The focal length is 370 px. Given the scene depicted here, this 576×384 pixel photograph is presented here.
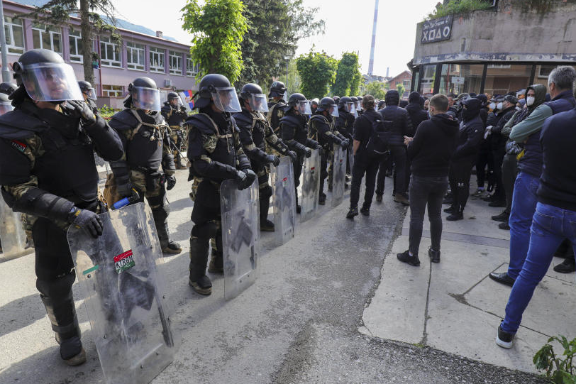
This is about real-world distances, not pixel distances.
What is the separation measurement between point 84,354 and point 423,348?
2493mm

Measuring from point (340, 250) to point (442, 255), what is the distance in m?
1.29

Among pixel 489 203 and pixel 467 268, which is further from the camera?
pixel 489 203

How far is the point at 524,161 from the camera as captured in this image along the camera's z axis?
143 inches

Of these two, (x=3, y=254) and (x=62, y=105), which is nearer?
(x=62, y=105)

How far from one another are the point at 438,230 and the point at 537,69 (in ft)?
40.6

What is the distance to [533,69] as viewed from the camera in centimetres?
1298

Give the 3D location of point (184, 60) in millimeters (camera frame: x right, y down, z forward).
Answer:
(-9270, -11784, 33224)

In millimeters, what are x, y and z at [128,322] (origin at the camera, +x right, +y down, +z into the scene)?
(-1011, 829, 2447)

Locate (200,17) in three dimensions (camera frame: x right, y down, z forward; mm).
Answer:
(-2686, -5382, 11346)

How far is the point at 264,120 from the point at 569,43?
1293 cm

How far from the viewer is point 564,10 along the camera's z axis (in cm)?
1202

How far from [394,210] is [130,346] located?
522cm

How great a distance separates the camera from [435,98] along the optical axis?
13.4ft

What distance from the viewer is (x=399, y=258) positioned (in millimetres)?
4446

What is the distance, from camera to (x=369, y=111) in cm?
623

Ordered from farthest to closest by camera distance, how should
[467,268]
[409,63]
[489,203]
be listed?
1. [409,63]
2. [489,203]
3. [467,268]

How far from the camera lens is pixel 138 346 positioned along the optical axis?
2507 mm

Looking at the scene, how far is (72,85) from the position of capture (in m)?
2.34

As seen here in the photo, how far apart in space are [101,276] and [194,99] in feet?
6.79

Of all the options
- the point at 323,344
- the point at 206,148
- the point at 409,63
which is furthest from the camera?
the point at 409,63

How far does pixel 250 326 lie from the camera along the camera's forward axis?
317 cm

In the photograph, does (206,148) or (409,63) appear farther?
(409,63)
